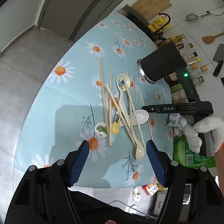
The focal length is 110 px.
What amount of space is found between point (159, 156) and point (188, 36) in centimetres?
102.1

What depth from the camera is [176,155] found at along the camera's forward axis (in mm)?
346

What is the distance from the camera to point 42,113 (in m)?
0.15

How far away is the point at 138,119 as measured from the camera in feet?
0.83

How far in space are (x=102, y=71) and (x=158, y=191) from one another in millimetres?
2011

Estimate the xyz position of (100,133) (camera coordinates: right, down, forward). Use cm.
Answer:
(-2.2, 4.0, 19.9)

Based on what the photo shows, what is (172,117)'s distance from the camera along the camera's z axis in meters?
0.39

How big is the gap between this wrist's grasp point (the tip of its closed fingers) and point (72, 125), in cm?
9.1

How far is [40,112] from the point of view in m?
0.14

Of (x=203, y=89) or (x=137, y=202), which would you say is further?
(x=137, y=202)

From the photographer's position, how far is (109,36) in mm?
318

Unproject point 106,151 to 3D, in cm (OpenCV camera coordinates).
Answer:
(-1.1, 7.7, 19.9)

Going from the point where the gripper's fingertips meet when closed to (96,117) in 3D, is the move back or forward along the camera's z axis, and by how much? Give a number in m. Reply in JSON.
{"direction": "forward", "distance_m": 0.078}

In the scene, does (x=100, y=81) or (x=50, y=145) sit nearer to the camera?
(x=50, y=145)

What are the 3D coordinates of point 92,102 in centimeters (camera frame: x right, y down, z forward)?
(-4.0, -2.0, 21.1)

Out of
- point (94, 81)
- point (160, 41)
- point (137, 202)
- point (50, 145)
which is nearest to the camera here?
point (50, 145)

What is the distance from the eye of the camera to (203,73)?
1.308 feet

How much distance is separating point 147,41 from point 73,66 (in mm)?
615

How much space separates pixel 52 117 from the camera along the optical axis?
0.513 feet

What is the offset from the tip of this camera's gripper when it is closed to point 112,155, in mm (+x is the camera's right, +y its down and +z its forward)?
(-9, 49, 73)

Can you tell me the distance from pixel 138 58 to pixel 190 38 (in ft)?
2.17

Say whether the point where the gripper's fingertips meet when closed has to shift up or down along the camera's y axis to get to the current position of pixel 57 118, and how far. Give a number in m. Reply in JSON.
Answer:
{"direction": "up", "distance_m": 0.029}

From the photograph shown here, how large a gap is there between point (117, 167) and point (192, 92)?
219 millimetres

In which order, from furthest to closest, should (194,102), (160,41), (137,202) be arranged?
(137,202), (160,41), (194,102)

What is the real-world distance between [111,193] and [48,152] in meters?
1.28

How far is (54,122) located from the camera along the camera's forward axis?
0.513 feet

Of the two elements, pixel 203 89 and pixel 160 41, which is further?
pixel 160 41
